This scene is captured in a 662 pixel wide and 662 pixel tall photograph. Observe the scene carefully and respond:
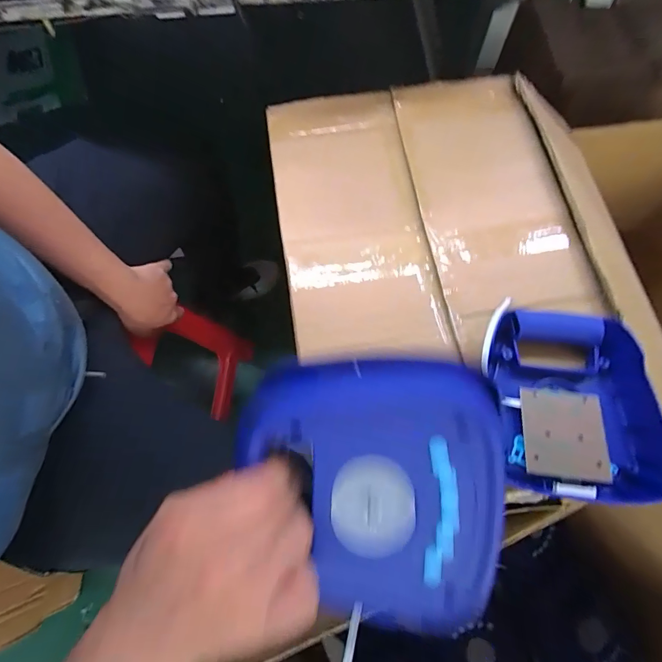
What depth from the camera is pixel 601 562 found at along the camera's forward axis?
2.146 feet

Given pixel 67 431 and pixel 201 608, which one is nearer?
pixel 201 608

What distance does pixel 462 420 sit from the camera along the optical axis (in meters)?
0.22

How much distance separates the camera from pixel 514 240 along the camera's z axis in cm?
44.7

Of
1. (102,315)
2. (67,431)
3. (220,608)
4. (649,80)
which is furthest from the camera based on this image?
(649,80)

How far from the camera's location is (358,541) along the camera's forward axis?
0.756 ft

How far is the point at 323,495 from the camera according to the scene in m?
0.23

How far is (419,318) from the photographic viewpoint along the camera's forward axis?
0.44 m

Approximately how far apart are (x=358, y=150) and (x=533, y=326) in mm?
319

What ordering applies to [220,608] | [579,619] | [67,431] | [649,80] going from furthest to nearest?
[649,80] → [579,619] → [67,431] → [220,608]

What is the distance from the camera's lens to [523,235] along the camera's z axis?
44.8cm

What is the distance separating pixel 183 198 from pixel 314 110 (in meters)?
0.36

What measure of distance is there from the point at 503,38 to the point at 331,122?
625 mm

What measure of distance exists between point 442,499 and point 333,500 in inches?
2.64

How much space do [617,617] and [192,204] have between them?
1092mm

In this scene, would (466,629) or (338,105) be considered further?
(466,629)

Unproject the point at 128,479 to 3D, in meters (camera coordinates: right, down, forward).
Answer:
(-0.216, 0.158, 0.395)

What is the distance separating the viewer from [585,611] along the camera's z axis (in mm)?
643

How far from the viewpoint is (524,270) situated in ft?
1.42

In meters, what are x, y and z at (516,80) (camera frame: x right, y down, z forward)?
(0.256, -0.346, 0.495)

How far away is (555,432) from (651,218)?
78.3 centimetres

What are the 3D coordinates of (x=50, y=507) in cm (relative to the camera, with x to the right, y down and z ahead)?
(-27.0, 17.0, 35.8)
